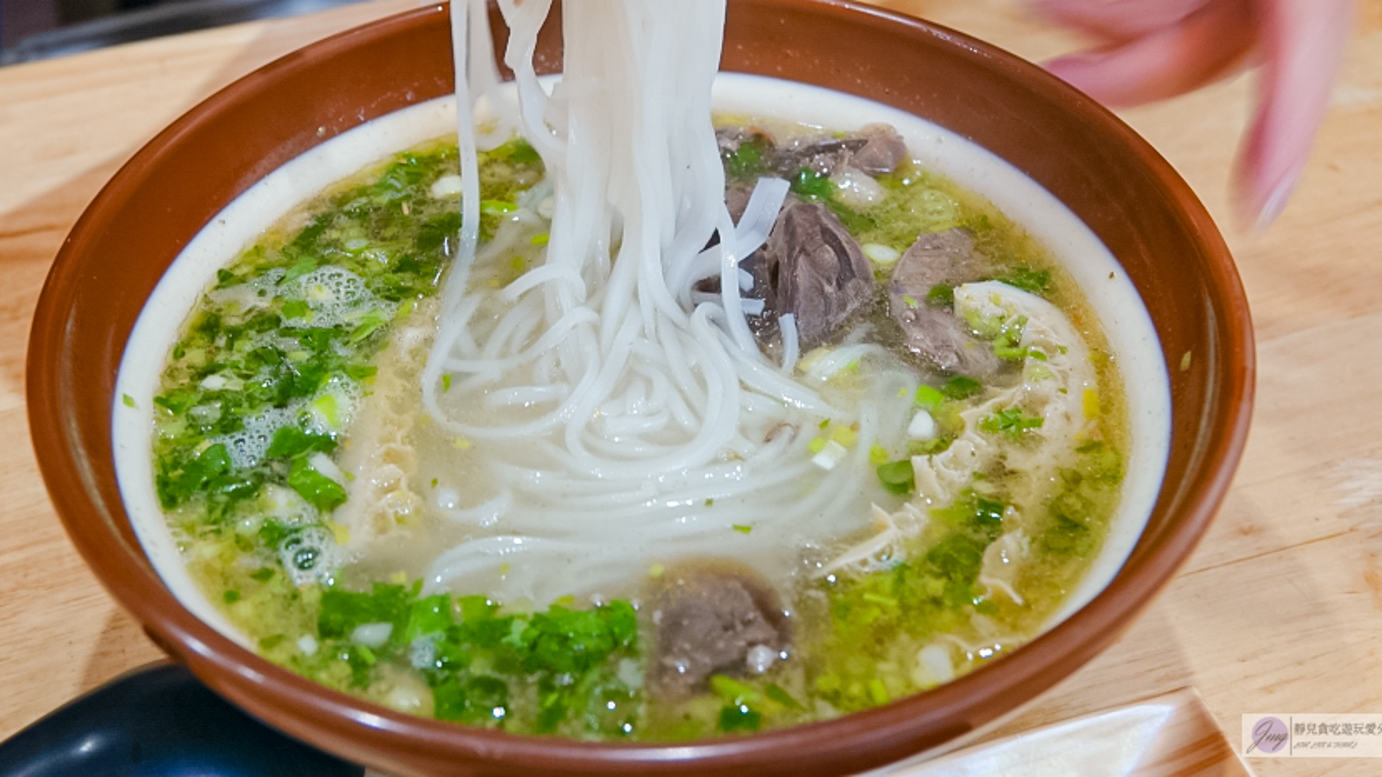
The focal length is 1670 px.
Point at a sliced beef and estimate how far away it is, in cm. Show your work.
Position in the image: (931, 317)
Edges: (926, 234), (956, 372)
Apparent size = √((956 − 926)² + (372 − 234)²) = 141 px
True size ≈ 2.8 cm
Distance from the camera = focal length × true size / apparent size = 1670 × 2.8 / 141 = 33.2 cm
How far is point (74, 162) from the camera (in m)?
0.412
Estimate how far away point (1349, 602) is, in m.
0.300
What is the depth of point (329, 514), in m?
0.296
